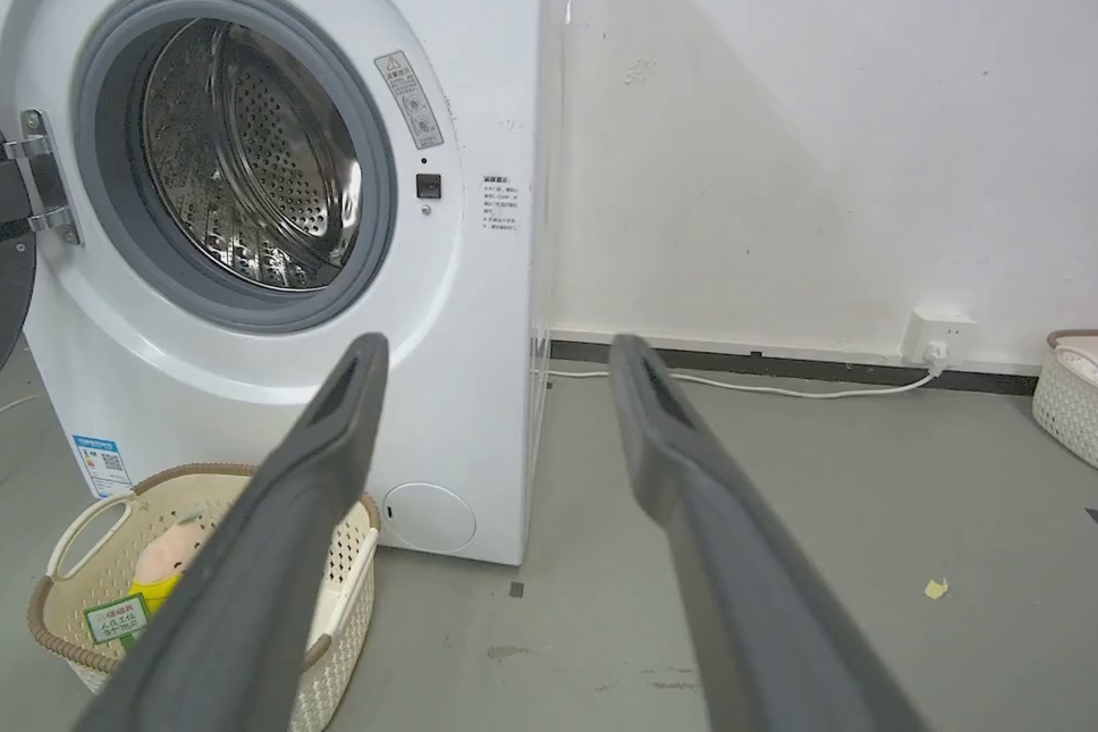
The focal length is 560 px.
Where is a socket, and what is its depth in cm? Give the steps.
Location: (937, 325)
Edge pixels: (905, 335), (976, 341)
Apparent span = √((976 - 905)² + (341 - 335)²) = 71 px
Actual span ≈ 11.5 cm
Distance from the camera = focal length × actual span / apparent span = 560 × 11.5 / 71 = 90.7 cm
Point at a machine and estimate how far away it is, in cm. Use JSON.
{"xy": [217, 171], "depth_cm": 73.1}
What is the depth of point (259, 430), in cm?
64.2
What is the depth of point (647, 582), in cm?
67.9
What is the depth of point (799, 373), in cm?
105.2
